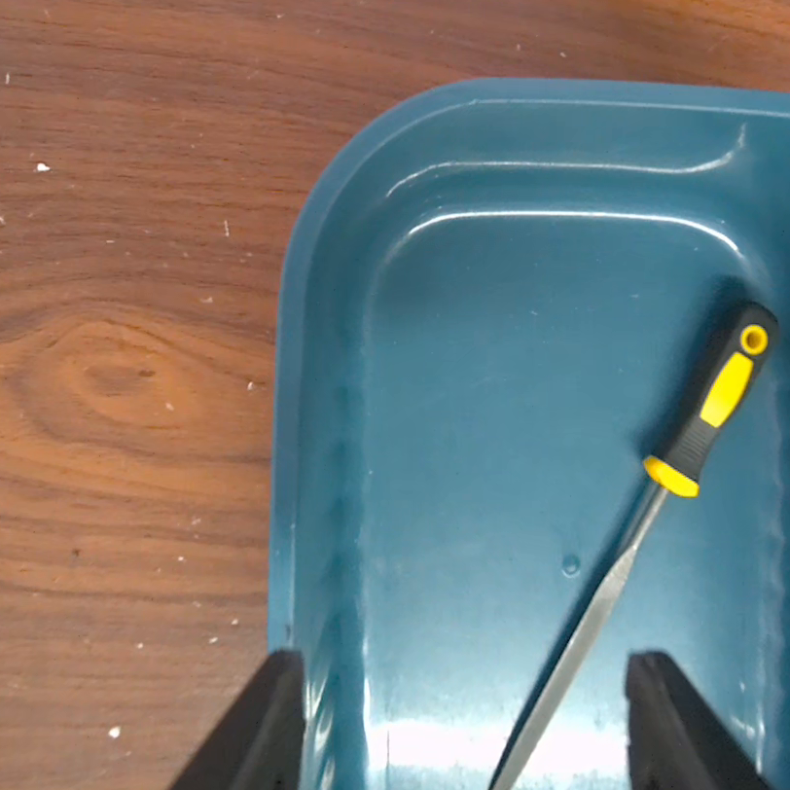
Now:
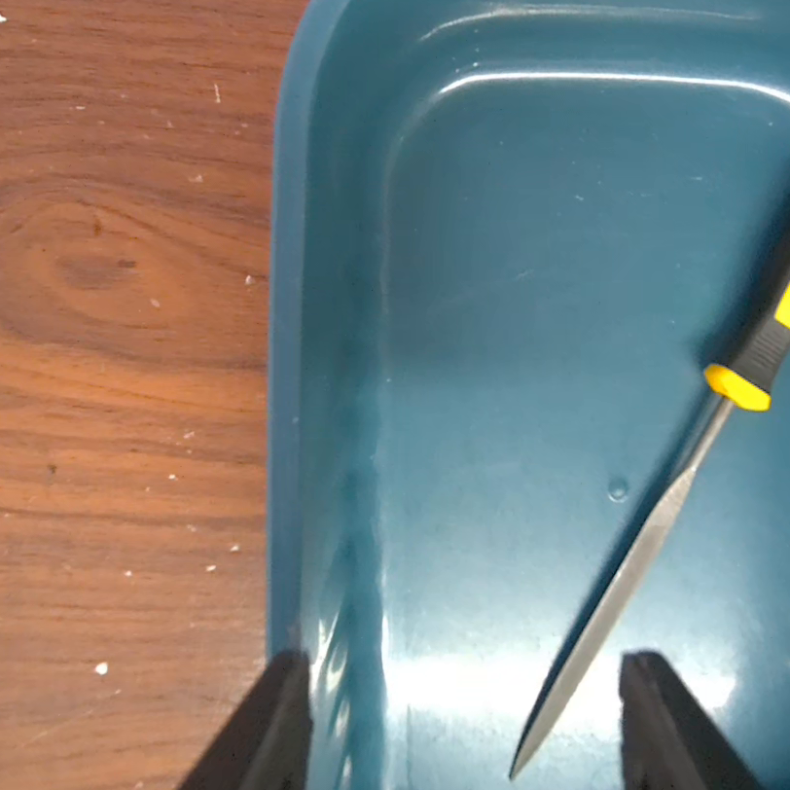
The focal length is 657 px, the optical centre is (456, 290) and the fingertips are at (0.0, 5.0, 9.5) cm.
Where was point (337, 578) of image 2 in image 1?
[325, 647]
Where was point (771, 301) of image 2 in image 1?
[696, 402]
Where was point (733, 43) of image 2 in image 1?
[660, 186]
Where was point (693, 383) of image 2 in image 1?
[635, 472]
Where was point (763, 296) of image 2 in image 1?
[690, 398]
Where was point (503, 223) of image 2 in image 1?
[468, 337]
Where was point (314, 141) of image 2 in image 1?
[312, 287]
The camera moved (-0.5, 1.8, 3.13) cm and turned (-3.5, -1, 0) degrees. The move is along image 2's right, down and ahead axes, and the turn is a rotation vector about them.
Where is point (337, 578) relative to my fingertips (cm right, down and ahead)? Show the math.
Same point in image 1: (325, 647)
Lens distortion: small, but non-square pixels can throw off triangulation
Estimated depth ≈ 16.0 cm
Right of the camera ≈ -2.9 cm
Down from the camera ≈ 6.5 cm
Offset = (right, down, depth) − fingertips = (-2.9, 6.5, 16.0) − (0.0, 5.0, 9.5) = (-2.9, 1.5, 6.5) cm
Would the fingertips close on that exact spot? no
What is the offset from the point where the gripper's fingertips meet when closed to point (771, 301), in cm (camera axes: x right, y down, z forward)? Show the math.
Same point in image 1: (696, 402)
Lens distortion: small
With the camera's turn undone = (696, 402) rotated by (3.5, 1, 0) degrees = (707, 362)
Shift in x = 707 − 771 = -64 px
Pixels from centre = 707 − 456 = 251 px
Depth = (focal length × move right − pixels from centre × move ahead) ÷ shift = (657 × (-0.5) − 251 × 3.13) ÷ (-64) = (-328.5 − 785.63) ÷ (-64) = -1114.13 ÷ (-64) = 17.4 cm
Right of the camera = (x − centre x) × depth ÷ focal length = (771 − 456) × 17.4 ÷ 657 = 8.3 cm
Down from the camera = (y − centre y) × depth ÷ focal length = (301 − 290) × 17.4 ÷ 657 = 0.3 cm
Offset = (right, down, depth) − fingertips = (8.3, 0.3, 17.4) − (0.0, 5.0, 9.5) = (8.3, -4.7, 7.9) cm
Would the fingertips close on that exact spot? no
